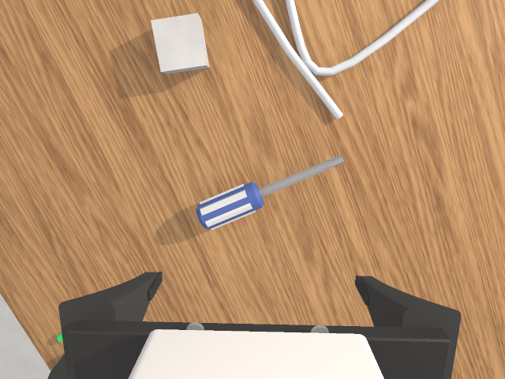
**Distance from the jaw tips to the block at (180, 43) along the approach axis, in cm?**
Roughly 15.2 cm

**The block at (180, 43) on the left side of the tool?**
Yes

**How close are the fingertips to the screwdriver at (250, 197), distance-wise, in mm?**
Roughly 151 mm

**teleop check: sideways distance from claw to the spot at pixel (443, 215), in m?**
0.168 m right

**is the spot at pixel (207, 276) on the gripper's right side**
No

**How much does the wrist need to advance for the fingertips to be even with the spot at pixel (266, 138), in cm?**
Roughly 17.5 cm

